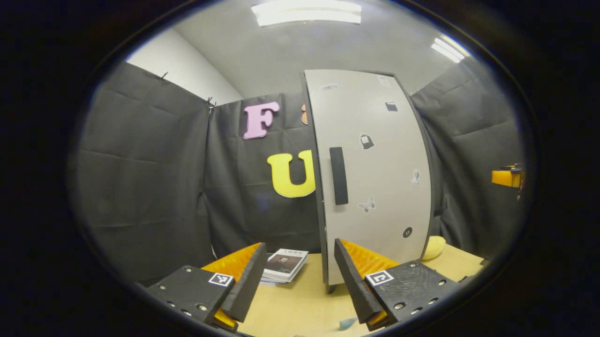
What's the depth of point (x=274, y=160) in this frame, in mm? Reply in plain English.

It's roughly 542 millimeters from the lens.

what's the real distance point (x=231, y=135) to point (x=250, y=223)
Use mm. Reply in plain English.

Close to 413 millimeters.

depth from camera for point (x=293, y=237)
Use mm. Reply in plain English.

530 millimeters.

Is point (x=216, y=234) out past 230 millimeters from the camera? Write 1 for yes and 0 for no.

1

